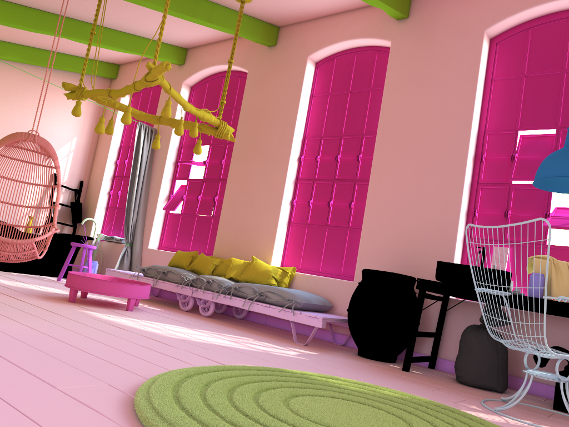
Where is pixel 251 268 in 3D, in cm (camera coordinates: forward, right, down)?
(593, -40, 59)

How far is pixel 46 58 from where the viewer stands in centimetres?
853

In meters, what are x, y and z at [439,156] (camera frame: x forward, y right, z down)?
(5.21, 1.64, -0.66)

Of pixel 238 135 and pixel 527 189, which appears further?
pixel 238 135

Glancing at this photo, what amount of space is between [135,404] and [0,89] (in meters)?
7.96

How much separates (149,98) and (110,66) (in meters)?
1.12

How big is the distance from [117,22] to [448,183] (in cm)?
506

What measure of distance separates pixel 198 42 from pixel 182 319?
4.81 meters

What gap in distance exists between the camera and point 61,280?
24.2ft

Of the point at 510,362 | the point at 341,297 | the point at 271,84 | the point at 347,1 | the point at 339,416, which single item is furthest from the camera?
the point at 271,84

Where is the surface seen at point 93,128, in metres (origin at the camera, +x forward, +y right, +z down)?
(9.46, -3.67, -1.75)

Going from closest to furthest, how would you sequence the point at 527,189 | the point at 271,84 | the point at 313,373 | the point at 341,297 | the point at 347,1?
the point at 313,373
the point at 527,189
the point at 341,297
the point at 347,1
the point at 271,84

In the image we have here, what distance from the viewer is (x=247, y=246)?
6.62 metres

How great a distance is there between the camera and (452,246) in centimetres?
493

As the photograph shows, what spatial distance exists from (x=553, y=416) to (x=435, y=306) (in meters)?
1.63

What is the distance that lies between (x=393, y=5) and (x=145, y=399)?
5.01 m

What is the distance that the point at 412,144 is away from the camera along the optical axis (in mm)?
5433

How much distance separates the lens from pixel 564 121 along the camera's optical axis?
15.5 ft

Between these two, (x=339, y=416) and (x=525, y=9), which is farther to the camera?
(x=525, y=9)

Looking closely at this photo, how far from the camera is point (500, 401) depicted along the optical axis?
360 cm

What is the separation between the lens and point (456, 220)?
16.3ft

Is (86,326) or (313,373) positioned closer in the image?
(313,373)

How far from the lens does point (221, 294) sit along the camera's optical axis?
18.5ft
